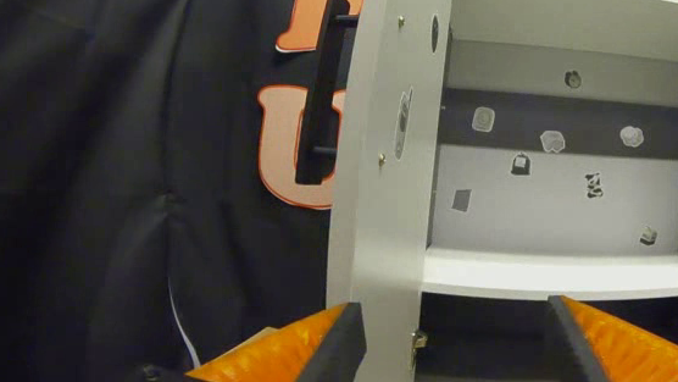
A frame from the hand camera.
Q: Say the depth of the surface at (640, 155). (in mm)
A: 543 millimeters
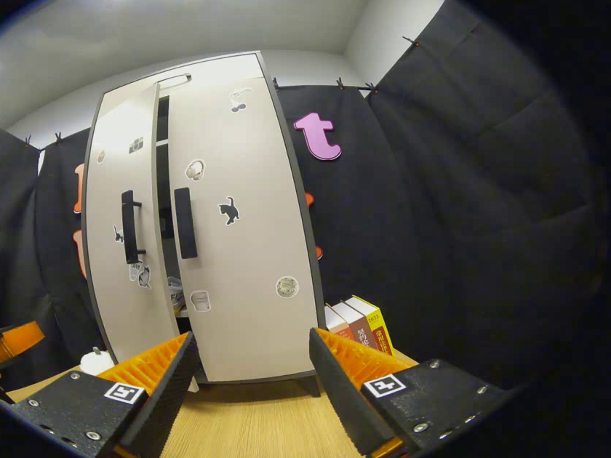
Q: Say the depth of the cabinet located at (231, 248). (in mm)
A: 431 millimeters
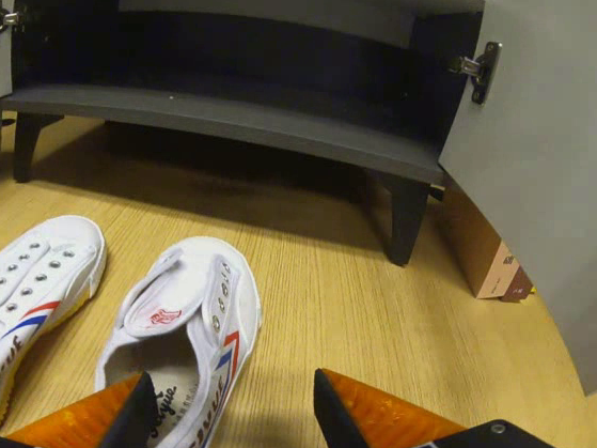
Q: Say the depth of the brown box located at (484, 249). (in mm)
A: 334 millimeters
